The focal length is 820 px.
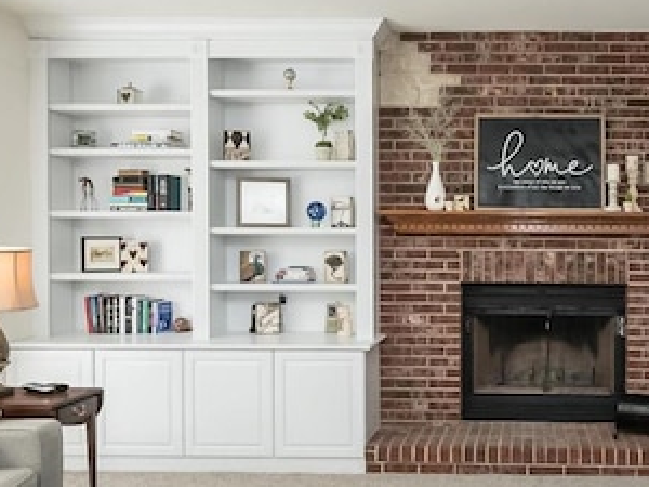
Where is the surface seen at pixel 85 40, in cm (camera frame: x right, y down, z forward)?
(-141, -123, 526)

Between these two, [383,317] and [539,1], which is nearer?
[539,1]

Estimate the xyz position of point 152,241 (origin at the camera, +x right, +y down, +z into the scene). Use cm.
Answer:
(-108, -1, 550)

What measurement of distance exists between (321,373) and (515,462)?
122 centimetres

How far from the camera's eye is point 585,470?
439 cm

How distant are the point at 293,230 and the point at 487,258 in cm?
123

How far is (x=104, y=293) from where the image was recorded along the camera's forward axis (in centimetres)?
560

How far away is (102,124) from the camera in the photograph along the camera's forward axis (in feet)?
18.3

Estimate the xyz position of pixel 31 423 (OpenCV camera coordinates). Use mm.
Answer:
(-1153, 723, 3489)

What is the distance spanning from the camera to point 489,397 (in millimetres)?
5131

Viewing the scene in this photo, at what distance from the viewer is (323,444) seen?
4696 millimetres

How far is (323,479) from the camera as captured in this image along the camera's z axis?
4586 millimetres

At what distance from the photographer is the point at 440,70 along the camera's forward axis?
5139mm

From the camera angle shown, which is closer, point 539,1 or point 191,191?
point 539,1

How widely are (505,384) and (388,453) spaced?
994 millimetres

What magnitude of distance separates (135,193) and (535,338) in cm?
267

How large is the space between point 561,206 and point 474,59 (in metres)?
1.08

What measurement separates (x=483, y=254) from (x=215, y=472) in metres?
2.07

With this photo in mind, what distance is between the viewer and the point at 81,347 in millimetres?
4936

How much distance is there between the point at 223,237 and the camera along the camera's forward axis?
5381mm

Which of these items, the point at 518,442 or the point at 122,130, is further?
the point at 122,130
